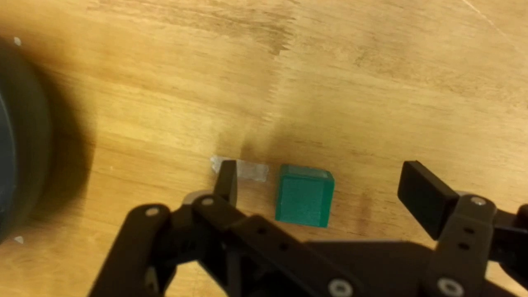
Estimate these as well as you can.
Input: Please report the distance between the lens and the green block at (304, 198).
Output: 18.6 centimeters
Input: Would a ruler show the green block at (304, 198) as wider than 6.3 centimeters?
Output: no
